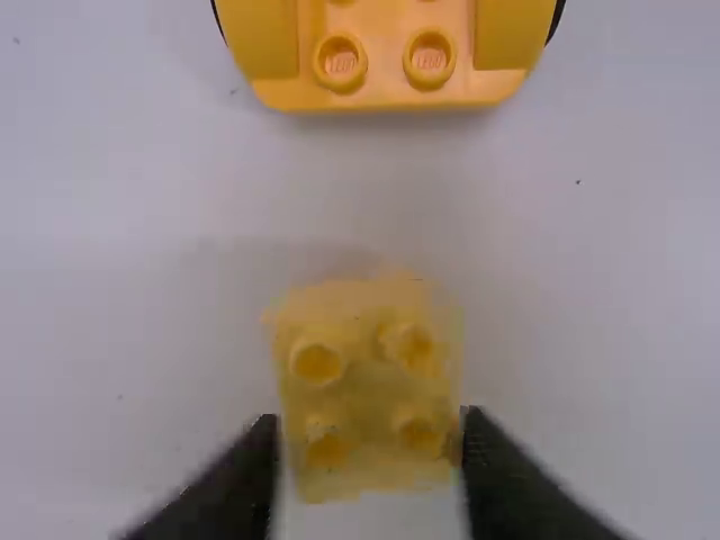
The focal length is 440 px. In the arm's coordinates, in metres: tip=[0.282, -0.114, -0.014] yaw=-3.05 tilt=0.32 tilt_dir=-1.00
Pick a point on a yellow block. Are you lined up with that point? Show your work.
Yellow block: at (366, 388)
Going straight down, the gripper lands at: (371, 433)
Error right in the image ≈ 0.000 m
Error up in the image ≈ 0.015 m
Image right, in the arm's axes = (cos(yaw), sin(yaw)) = (cos(-3.05), sin(-3.05)) = (-0.996, -0.091)
Image up, in the arm's axes = (-sin(yaw), cos(yaw)) = (0.091, -0.996)
Move = error right × image right + error up × image up = 0.000 × (-0.996, -0.091) + 0.015 × (0.091, -0.996) = (0.001, -0.015) m
New position = tip + move = (0.282, -0.114) + (0.001, -0.015) = (0.283, -0.129) m
Length of the move = √(0.001² + (-0.015)²) = 0.015 m
Lined up (within 0.02 m)? 0.015 < 0.02, so yes
